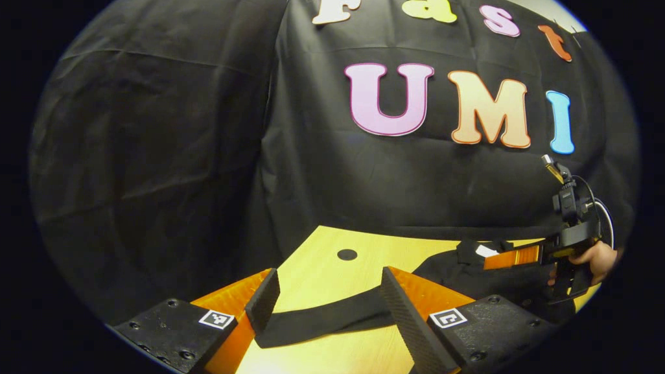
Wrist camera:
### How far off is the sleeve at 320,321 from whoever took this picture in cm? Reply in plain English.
From the lens, the sleeve at 320,321 is about 27.8 cm away.

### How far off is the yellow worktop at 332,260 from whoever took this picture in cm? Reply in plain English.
From the lens, the yellow worktop at 332,260 is about 47.6 cm away.

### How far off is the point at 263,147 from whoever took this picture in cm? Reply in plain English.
From the lens, the point at 263,147 is about 77.6 cm away.

